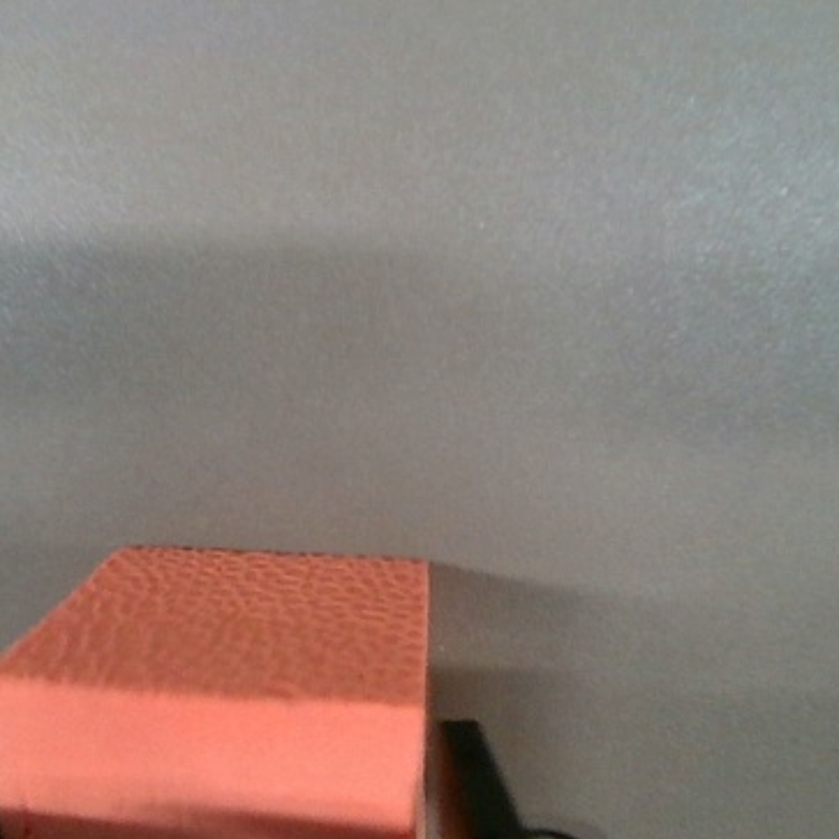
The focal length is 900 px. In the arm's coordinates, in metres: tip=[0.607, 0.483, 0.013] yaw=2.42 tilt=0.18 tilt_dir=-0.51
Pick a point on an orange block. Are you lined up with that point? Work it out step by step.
Orange block: at (206, 726)
Where the gripper would land: (242, 754)
Offset right in the image: about 0.006 m (measured in the arm's xy plane; from this camera angle, the point appears left of the landing spot)
Offset up in the image: about 0.027 m
Image right, in the arm's axes = (cos(yaw), sin(yaw)) = (cos(2.42), sin(2.42)) = (-0.751, 0.661)
Image up, in the arm's axes = (-sin(yaw), cos(yaw)) = (-0.661, -0.751)
Move = offset right * image right + offset up * image up = 0.006 * (-0.751, 0.661) + 0.027 * (-0.661, -0.751) = (-0.022, -0.016) m
New position = tip + move = (0.607, 0.483) + (-0.022, -0.016) = (0.585, 0.467) m
Length of the move = sqrt((-0.022)^2 + (-0.016)^2) = 0.027 m
Lined up (within 0.02 m)? 0.027 >= 0.02, so no
